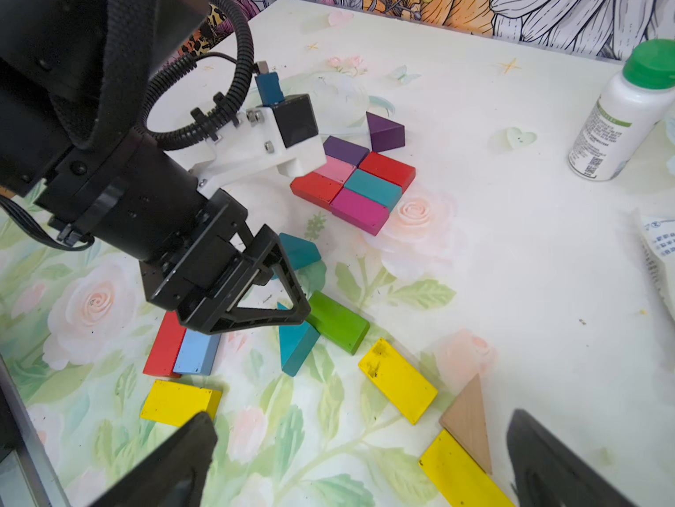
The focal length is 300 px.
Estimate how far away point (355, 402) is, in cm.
24.3
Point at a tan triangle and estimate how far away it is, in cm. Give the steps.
Pixel: (471, 417)
Edges: (446, 429), (486, 424)
Size in pixels = sqrt((486 - 446)^2 + (429 - 424)^2) = 40 px
Actual size ≈ 2.7 cm
Depth = focal length * actual size / size in pixels = 300 * 2.7 / 40 = 20.2 cm
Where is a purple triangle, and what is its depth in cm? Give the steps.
Pixel: (383, 130)
Edges: (369, 132), (404, 127)
Size in pixels = sqrt((404 - 369)^2 + (132 - 127)^2) = 35 px
Actual size ≈ 4.1 cm
Depth = focal length * actual size / size in pixels = 300 * 4.1 / 35 = 35.1 cm
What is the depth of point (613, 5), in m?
0.380
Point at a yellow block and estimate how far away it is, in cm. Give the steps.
Pixel: (396, 380)
Edges: (384, 395), (412, 366)
Size in pixels = sqrt((412 - 384)^2 + (395 - 366)^2) = 40 px
Actual size ≈ 3.0 cm
Depth = focal length * actual size / size in pixels = 300 * 3.0 / 40 = 22.5 cm
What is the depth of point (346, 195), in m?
0.328
